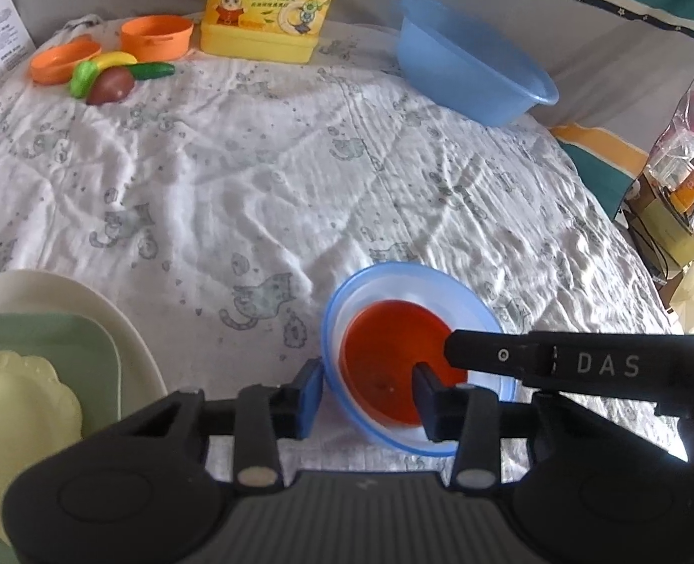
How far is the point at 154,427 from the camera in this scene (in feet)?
0.26

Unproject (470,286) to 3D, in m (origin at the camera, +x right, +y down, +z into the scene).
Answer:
(0.094, 0.004, 0.272)

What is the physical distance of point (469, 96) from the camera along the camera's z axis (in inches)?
16.65

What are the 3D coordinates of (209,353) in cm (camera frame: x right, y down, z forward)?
(-7.1, 3.7, 18.0)

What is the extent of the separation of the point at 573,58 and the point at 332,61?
1.613 feet

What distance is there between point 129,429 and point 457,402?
0.283 feet

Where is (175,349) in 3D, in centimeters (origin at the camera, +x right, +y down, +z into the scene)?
(-8.8, 3.5, 17.5)

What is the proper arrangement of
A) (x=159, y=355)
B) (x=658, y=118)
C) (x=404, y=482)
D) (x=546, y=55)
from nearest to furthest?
(x=404, y=482)
(x=159, y=355)
(x=658, y=118)
(x=546, y=55)

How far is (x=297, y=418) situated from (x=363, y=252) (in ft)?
0.56

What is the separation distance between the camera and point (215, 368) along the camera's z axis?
0.18 m

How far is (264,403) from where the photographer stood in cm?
9.0

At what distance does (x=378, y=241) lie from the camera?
268 mm

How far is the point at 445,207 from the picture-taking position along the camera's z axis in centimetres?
31.8

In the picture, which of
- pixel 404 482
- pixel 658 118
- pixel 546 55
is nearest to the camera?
pixel 404 482

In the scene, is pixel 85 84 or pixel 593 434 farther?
pixel 85 84

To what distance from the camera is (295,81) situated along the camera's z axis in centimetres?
37.5

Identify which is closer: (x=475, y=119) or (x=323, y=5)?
(x=323, y=5)

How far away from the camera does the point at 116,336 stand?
15.0 centimetres

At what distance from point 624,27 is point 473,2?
32.4 centimetres

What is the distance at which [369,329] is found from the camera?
0.17 m

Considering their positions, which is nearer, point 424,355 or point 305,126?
point 424,355

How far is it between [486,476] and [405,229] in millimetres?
240

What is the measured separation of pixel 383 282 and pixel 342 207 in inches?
4.61
